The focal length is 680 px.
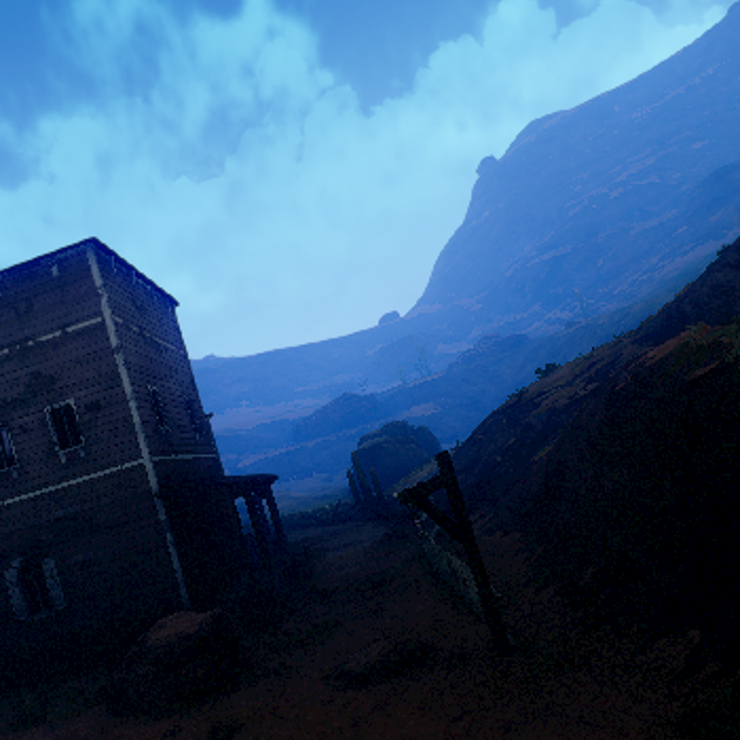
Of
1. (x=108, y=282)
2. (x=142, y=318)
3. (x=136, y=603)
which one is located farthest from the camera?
(x=142, y=318)

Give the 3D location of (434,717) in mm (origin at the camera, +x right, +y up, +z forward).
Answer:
(775, -4365, 8445)

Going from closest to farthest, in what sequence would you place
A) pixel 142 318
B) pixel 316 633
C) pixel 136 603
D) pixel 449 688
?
pixel 449 688 < pixel 316 633 < pixel 136 603 < pixel 142 318

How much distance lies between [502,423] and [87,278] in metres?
19.8

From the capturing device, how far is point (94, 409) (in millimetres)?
17091

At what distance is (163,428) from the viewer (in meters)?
18.6

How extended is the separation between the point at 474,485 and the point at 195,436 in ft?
39.8

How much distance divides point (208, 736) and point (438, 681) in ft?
11.8

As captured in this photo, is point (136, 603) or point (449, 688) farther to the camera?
point (136, 603)

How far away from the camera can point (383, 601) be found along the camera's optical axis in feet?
52.6

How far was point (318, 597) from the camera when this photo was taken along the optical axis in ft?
60.8

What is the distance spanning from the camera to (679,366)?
487 inches

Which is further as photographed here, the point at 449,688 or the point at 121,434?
the point at 121,434

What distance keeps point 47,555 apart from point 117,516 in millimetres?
2234

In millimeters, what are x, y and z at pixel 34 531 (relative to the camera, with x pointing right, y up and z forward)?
(-9000, -4366, 16715)

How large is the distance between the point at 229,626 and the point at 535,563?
6195mm

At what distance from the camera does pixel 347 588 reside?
18613 millimetres

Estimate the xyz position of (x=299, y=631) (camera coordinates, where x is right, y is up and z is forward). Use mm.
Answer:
(-1661, -6075, 15249)

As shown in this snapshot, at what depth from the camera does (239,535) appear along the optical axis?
1662cm

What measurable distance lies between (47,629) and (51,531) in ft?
8.51

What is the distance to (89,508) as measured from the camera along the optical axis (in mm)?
16795

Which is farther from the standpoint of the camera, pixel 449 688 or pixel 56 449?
pixel 56 449

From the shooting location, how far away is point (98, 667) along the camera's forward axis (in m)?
16.4
